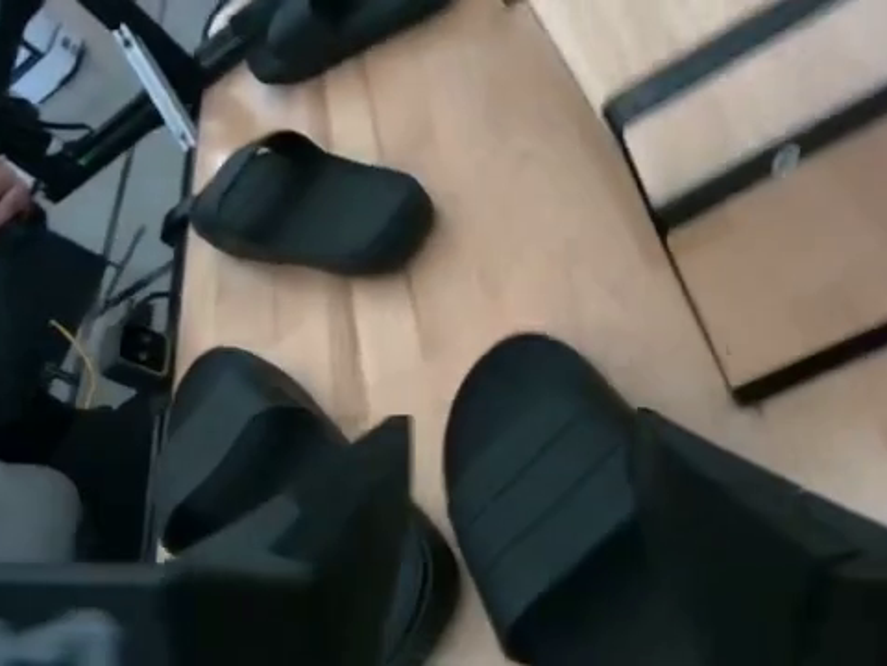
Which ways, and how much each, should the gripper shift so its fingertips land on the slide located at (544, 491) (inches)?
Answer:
I can touch the slide located at (544, 491) with my fingertips by moving 0.8 inches right, 3.5 inches down and 4.5 inches forward.
